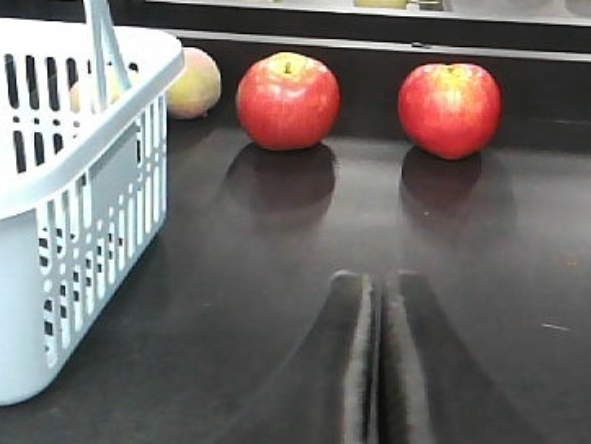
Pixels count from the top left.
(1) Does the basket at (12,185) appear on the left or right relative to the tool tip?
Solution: Left.
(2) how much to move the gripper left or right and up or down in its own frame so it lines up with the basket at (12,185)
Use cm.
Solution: Left: 17 cm, down: 9 cm.
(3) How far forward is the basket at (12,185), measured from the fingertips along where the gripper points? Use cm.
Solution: 25 cm.
